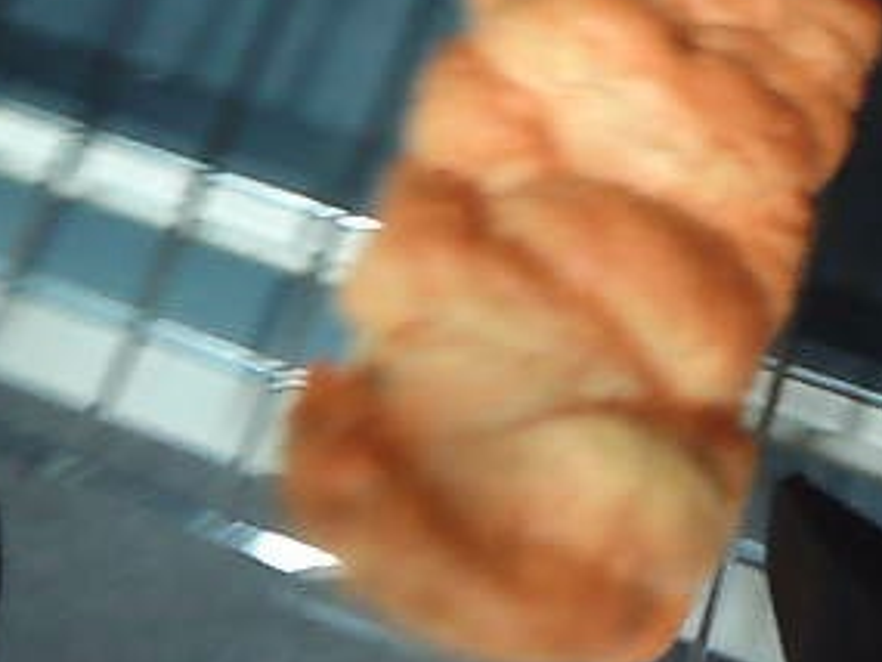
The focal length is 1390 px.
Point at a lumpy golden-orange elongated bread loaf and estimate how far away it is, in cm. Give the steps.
Position in the image: (524, 468)
Edge pixels: (382, 198), (769, 339)
Size in the image = sqrt((769 - 382)**2 + (339 - 198)**2) = 412 px
Real size ~ 5.0 cm
Depth = focal length * real size / size in the image = 1390 * 5.0 / 412 = 16.9 cm
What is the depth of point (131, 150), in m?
0.268
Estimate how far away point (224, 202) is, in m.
0.265
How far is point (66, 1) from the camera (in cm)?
30.2
